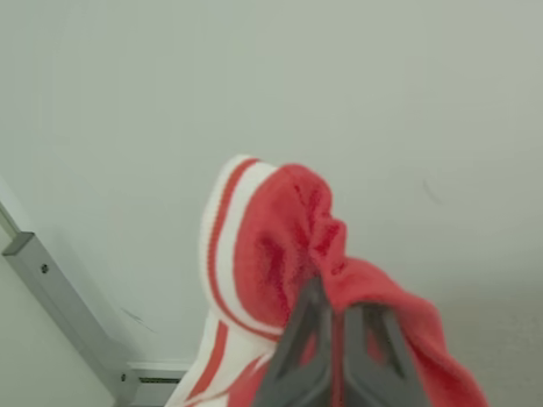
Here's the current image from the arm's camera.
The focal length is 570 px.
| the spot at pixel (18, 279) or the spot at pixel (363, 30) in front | The spot at pixel (363, 30) |
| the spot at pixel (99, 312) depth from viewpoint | 30.6 inches |
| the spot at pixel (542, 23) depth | 17.4 inches |
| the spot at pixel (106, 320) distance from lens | 30.8 inches |
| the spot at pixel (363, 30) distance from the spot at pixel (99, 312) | 20.1 inches |
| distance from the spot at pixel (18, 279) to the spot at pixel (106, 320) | 5.9 inches |
